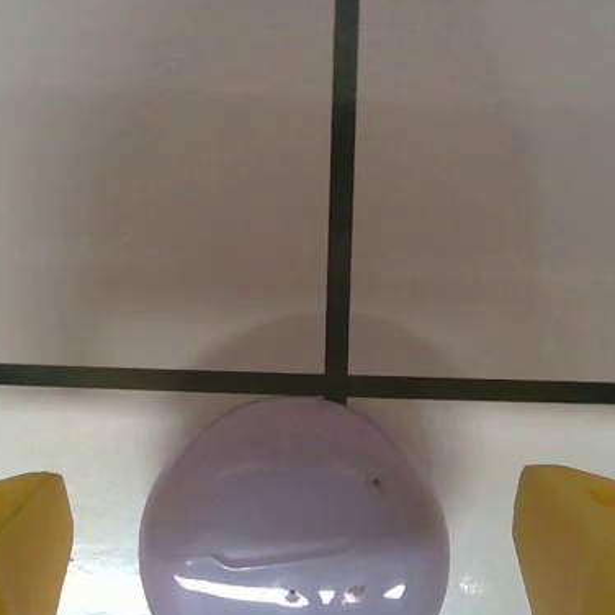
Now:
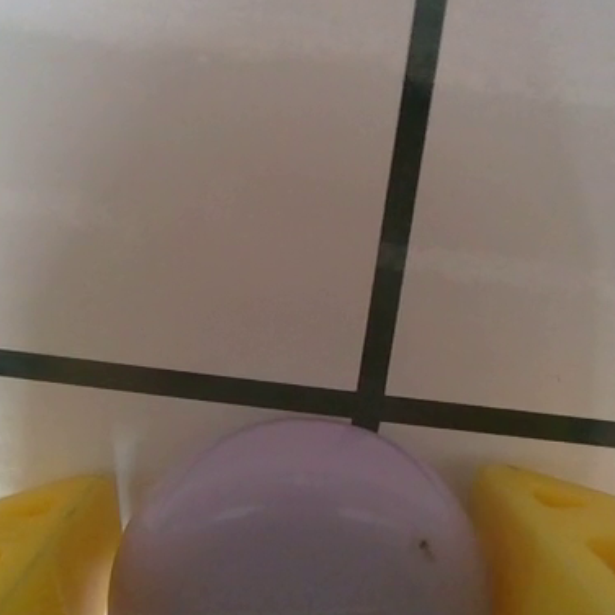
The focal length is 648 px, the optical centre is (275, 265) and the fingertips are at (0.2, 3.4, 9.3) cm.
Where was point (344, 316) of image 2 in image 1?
[306, 314]
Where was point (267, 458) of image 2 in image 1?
[249, 426]
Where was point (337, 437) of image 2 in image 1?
[307, 410]
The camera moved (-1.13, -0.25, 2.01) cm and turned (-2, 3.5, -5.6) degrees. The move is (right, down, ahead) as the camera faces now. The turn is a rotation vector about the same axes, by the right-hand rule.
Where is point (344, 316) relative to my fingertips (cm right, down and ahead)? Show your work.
Same point in image 1: (306, 314)
Lens distortion: small
With the camera's turn undone = (306, 314) rotated by (2, -3.5, 5.6) degrees = (263, 292)
Parallax in x = 263 - 344 = -81 px
Pixels from centre = 263 - 275 = -12 px
Depth = (focal length · move right - pixels from centre · move ahead) / parallax = (648 · (-1.13) - (-12) · 2.01) / (-81) = (-732.24 - (-24.12)) / (-81) = -708.12 / (-81) = 8.7 cm
Right of the camera = (x - centre x) · depth / focal length = (344 - 275) · 8.7 / 648 = 0.9 cm
Down from the camera = (y - centre y) · depth / focal length = (316 - 265) · 8.7 / 648 = 0.7 cm
From the fingertips = (right, down, depth) - fingertips = (0.9, 0.7, 8.7) - (0.2, 3.4, 9.3) = (0.7, -2.7, -0.6) cm
Between the fingers? no
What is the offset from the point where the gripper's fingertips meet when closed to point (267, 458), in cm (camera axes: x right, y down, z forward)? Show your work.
Same point in image 1: (249, 426)
Lens distortion: small
With the camera's turn undone = (249, 426) rotated by (2, -3.5, 5.6) degrees = (195, 398)
Parallax in x = 195 - 267 = -72 px
Pixels from centre = 195 - 275 = -80 px
Depth = (focal length · move right - pixels from centre · move ahead) / parallax = (648 · (-1.13) - (-80) · 2.01) / (-72) = (-732.24 - (-160.8)) / (-72) = -571.44 / (-72) = 7.9 cm
Right of the camera = (x - centre x) · depth / focal length = (267 - 275) · 7.9 / 648 = -0.1 cm
Down from the camera = (y - centre y) · depth / focal length = (458 - 265) · 7.9 / 648 = 2.4 cm
From the fingertips = (right, down, depth) - fingertips = (-0.1, 2.4, 7.9) - (0.2, 3.4, 9.3) = (-0.3, -1.0, -1.4) cm
Between the fingers? maybe
